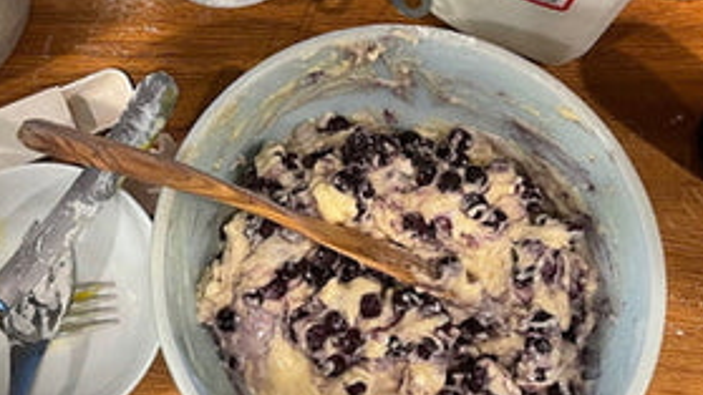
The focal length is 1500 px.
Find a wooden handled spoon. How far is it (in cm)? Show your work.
Pixel: (220, 192)
Opposite edges: (23, 127), (432, 272)
Span in the image = sqrt((432 - 23)**2 + (272 - 127)**2) = 434 px
Physical span ~ 16.9 cm
Depth = focal length * physical span / span in the image = 1500 * 16.9 / 434 = 58.4 cm
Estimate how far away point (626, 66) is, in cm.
72.6
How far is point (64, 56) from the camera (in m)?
0.737
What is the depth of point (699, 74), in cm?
72.5
